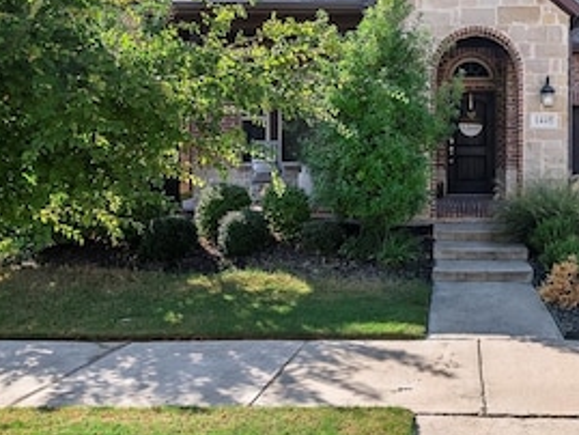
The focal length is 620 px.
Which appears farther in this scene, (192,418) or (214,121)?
(192,418)

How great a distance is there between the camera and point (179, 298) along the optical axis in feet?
24.1

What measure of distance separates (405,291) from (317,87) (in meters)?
3.79

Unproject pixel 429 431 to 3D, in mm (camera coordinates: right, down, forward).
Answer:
(880, 1318, 3837)

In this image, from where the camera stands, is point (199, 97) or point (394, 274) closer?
point (199, 97)

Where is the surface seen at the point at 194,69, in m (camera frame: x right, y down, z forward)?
(-0.41, -0.69, 3.01)

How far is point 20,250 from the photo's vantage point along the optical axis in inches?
360

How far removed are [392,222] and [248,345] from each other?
3192mm

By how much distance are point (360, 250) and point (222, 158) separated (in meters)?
5.41

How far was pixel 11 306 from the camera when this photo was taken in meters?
7.39

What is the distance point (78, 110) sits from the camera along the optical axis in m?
2.35

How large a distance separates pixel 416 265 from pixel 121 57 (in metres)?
6.00

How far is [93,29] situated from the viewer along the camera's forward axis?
2.81 metres

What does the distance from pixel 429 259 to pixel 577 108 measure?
6.28m

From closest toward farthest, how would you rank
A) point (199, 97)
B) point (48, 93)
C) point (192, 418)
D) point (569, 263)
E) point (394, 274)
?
point (48, 93), point (199, 97), point (192, 418), point (569, 263), point (394, 274)

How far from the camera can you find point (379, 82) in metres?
7.76

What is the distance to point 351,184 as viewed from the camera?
26.8 feet

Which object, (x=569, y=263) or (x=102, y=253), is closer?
(x=569, y=263)

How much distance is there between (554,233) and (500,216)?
1.14 metres

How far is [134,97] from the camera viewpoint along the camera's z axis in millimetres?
2496

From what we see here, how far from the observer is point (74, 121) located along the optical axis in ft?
7.96

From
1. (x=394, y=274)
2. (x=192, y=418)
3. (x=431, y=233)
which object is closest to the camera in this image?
(x=192, y=418)

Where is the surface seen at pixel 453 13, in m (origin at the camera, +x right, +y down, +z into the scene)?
(2.56, -3.21, 9.24)
